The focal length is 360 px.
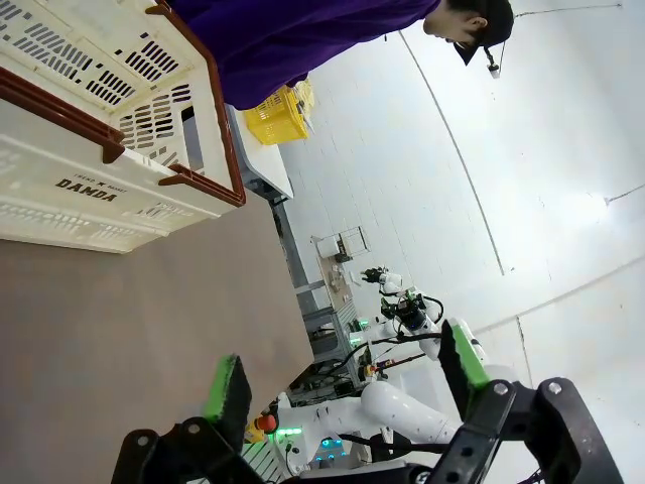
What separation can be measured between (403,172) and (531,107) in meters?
1.873

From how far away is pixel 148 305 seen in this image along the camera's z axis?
50.0 cm

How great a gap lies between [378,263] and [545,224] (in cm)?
213.2

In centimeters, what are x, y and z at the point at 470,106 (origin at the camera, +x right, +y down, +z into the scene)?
(173.5, -187.9, 399.9)

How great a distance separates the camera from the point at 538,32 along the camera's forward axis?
11.913ft

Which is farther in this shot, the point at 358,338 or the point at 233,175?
the point at 358,338

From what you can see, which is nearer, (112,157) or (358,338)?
(112,157)

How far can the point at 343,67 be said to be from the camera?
14.655ft

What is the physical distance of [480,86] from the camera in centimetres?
393.9

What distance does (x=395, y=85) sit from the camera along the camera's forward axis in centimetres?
426.2

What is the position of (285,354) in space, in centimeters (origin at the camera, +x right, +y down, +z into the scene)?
(-12.4, 27.1, 100.6)

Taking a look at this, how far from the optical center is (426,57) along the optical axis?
4.114 metres

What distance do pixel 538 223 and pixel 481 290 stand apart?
3.549 feet

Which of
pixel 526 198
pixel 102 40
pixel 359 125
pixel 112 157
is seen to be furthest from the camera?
pixel 359 125

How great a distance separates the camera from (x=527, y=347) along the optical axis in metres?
3.931

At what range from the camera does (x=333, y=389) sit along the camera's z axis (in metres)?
2.955

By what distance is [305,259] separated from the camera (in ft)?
15.389

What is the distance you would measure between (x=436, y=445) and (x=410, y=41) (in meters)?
4.792

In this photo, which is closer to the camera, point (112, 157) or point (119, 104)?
point (112, 157)

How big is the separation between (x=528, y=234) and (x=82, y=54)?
175.09 inches

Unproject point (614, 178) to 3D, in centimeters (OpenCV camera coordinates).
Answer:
(354.5, -99.4, 348.0)

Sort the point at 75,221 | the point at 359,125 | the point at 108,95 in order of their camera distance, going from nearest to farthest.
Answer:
the point at 75,221 → the point at 108,95 → the point at 359,125

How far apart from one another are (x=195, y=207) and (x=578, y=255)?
4.581m
